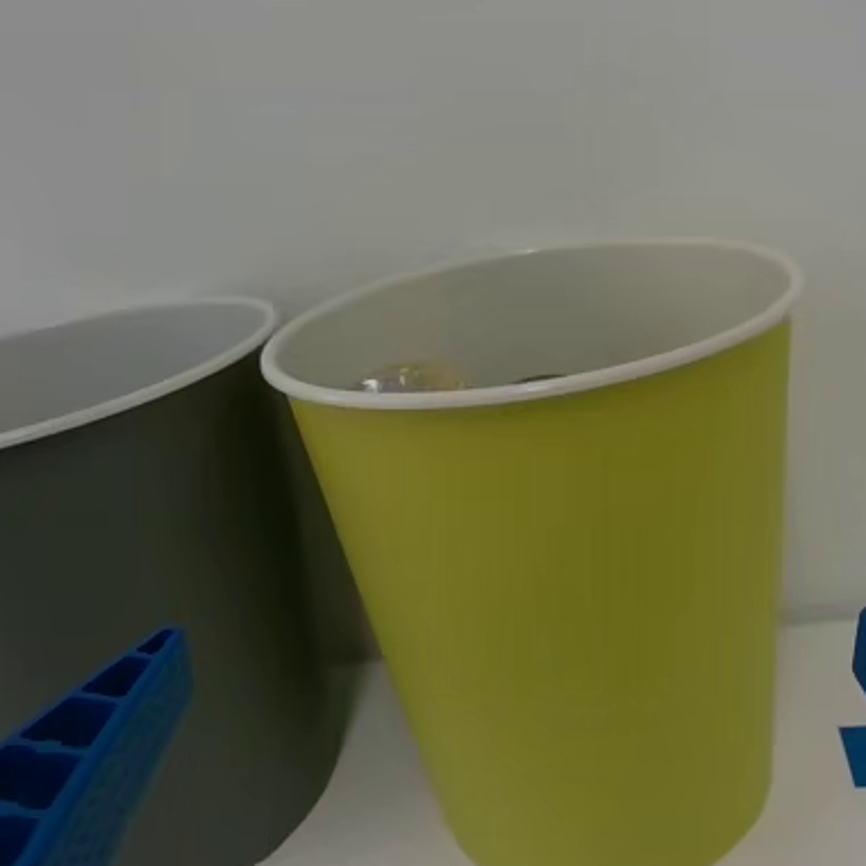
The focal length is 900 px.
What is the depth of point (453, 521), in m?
0.280
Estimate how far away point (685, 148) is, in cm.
41.8
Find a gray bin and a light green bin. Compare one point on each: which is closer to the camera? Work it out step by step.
Gray bin: at (139, 610), depth ≈ 33.8 cm
Light green bin: at (576, 610), depth ≈ 29.6 cm
Compare the depths: 29.6 < 33.8
Closer: light green bin
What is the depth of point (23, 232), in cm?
46.0
